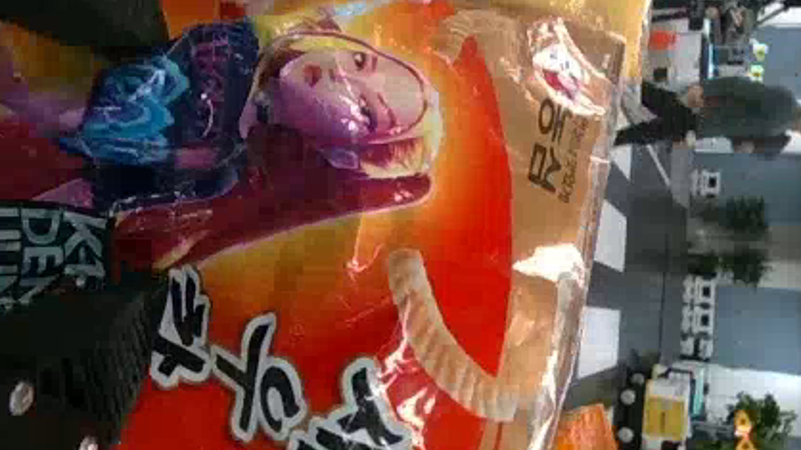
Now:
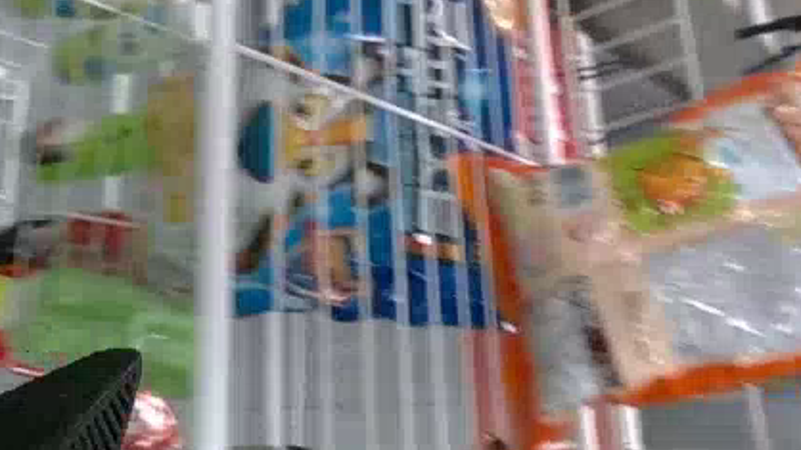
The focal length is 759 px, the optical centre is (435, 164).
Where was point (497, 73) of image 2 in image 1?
hidden
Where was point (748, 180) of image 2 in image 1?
out of view
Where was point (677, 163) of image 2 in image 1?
out of view
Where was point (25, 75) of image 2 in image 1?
out of view
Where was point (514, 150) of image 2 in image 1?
hidden
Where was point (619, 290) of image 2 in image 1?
out of view
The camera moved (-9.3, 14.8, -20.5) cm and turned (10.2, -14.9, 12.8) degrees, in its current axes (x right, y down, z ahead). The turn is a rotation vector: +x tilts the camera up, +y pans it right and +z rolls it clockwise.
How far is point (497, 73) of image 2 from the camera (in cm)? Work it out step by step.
Same point in image 1: hidden, so can't triangulate
Estimated depth ~ 48.5 cm
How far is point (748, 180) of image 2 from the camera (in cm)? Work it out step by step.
Same point in image 1: out of view, so can't triangulate
Estimated depth ~ 33.9 cm
